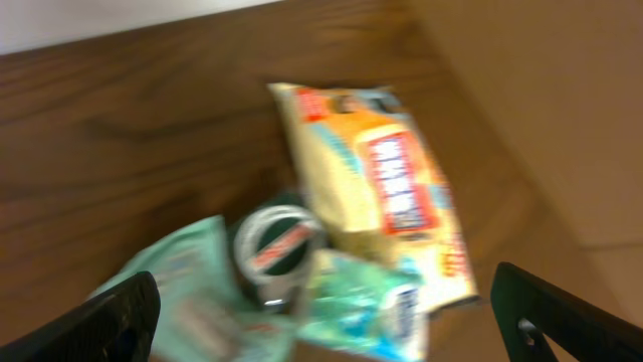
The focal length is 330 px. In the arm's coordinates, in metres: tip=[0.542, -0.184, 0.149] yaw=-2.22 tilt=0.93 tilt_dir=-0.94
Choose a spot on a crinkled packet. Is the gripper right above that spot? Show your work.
Crinkled packet: at (374, 180)
Where the gripper would land: (246, 316)
Offset right in the image ≈ 0.084 m
Offset up in the image ≈ 0.098 m
Image right, in the arm's axes = (cos(yaw), sin(yaw)) = (cos(-2.22), sin(-2.22)) = (-0.605, -0.797)
Image up, in the arm's axes = (-sin(yaw), cos(yaw)) = (0.797, -0.605)
Move = offset right × image right + offset up × image up = 0.084 × (-0.605, -0.797) + 0.098 × (0.797, -0.605) = (0.027, -0.126) m
Goal = tip + move = (0.542, -0.184) + (0.027, -0.126) = (0.569, -0.310) m
Distance to move = √(0.027² + (-0.126)²) = 0.129 m
Lined up (within 0.02 m)? 0.129 ≥ 0.02, so no
